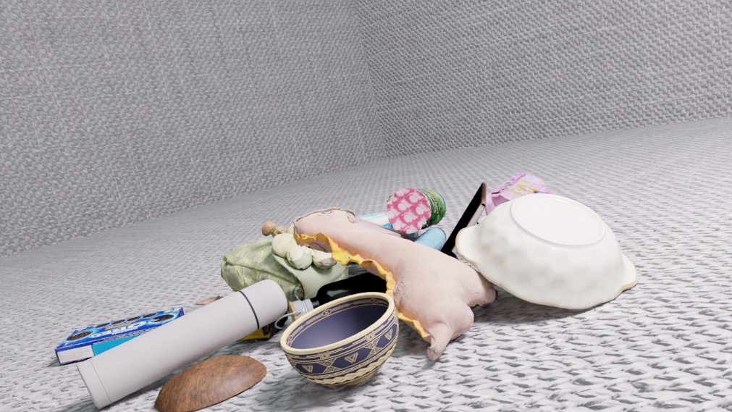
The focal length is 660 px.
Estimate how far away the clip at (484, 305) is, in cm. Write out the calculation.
Edges: (472, 309), (498, 289)
Physical span parallel to the image plane ≈ 4.0 cm
Span in the image = √((498 - 472)² + (309 - 289)²) = 33 px
Depth = focal length · physical span / span in the image = 660 · 4.0 / 33 = 80.0 cm
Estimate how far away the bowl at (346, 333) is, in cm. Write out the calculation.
Edges: (280, 339), (397, 339)
Physical span parallel to the image plane ≈ 11.3 cm
Span in the image = 397 - 280 = 117 px
Depth = focal length · physical span / span in the image = 660 · 11.3 / 117 = 63.7 cm
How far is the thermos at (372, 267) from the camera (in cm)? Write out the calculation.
Edges: (298, 234), (428, 338)
Physical span parallel to the image plane ≈ 20.3 cm
Span in the image = √((428 - 298)² + (338 - 234)²) = 166 px
Depth = focal length · physical span / span in the image = 660 · 20.3 / 166 = 80.7 cm
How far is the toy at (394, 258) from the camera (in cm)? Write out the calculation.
Edges: (325, 208), (464, 333)
Physical span parallel to the image plane ≈ 21.1 cm
Span in the image = √((464 - 325)² + (333 - 208)²) = 187 px
Depth = focal length · physical span / span in the image = 660 · 21.1 / 187 = 74.5 cm
